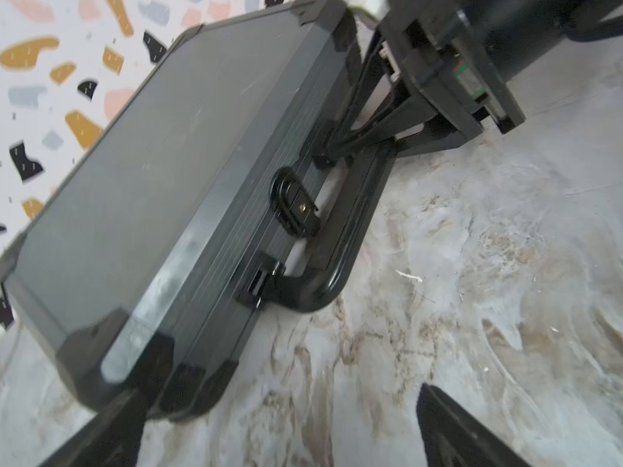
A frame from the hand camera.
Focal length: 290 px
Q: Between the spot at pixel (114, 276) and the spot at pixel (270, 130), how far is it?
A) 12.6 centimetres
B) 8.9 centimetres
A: A
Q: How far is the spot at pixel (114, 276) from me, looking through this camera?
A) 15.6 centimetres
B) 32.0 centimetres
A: A
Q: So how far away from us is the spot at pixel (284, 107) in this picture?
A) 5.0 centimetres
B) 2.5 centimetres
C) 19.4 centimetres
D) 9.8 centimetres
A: C
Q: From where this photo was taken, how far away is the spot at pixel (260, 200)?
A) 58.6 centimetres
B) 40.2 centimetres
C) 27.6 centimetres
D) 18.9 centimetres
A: D
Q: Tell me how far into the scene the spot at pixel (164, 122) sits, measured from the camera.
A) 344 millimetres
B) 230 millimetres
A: B
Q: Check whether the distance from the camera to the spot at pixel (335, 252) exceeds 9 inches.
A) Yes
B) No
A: B
